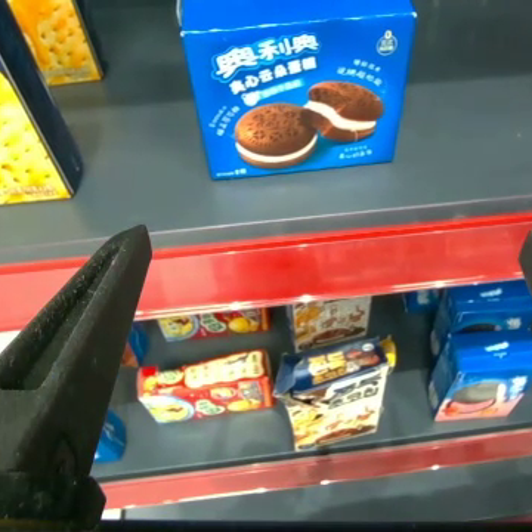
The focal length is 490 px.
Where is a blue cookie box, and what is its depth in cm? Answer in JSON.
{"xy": [265, 49], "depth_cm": 22.5}
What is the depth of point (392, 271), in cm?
27.4
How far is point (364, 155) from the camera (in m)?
0.281
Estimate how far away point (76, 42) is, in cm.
32.4
